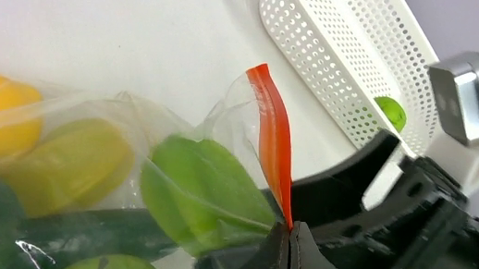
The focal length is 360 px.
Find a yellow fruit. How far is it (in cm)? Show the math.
Position in the image: (82, 161)
Edge pixels: (21, 204), (121, 134)
Size in pixels = √((121 - 21)² + (204 - 134)²) = 122 px
Actual size ≈ 8.9 cm
Depth = focal length · actual size / size in pixels = 360 · 8.9 / 122 = 26.3 cm
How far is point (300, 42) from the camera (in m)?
0.443
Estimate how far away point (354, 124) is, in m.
0.495
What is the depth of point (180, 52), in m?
0.377
